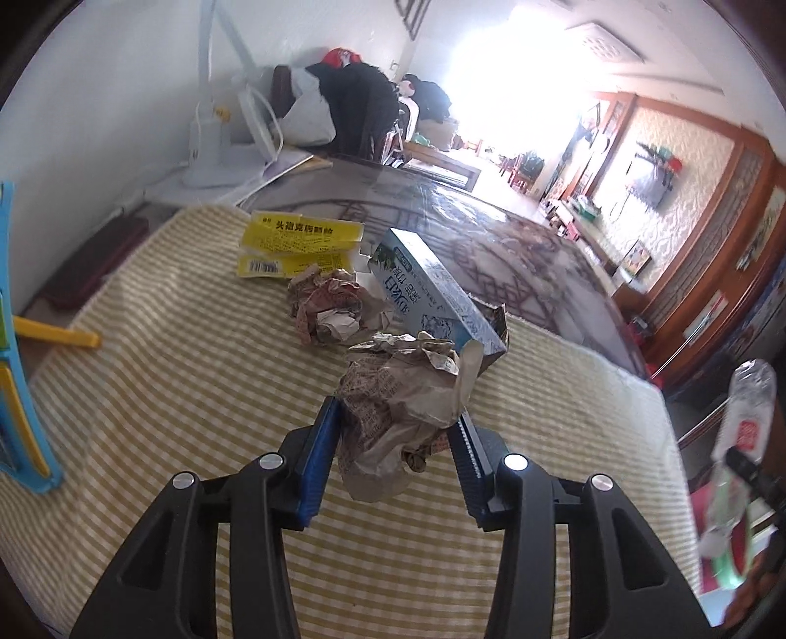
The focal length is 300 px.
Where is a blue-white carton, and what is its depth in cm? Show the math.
Pixel: (433, 294)
Edges: (405, 327), (456, 282)
Span in the image = √((456 − 405)² + (327 − 282)²) = 68 px
Actual span ≈ 5.7 cm
Distance = focal length × actual span ÷ span in the image = 300 × 5.7 ÷ 68 = 25.1 cm
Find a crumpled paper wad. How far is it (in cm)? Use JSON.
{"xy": [398, 408], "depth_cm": 9.8}
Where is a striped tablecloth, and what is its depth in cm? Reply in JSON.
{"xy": [196, 393], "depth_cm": 17.1}
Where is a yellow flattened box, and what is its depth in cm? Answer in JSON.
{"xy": [299, 241], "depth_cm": 25.7}
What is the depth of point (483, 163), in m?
4.39
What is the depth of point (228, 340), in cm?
20.7
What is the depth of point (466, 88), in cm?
263.9
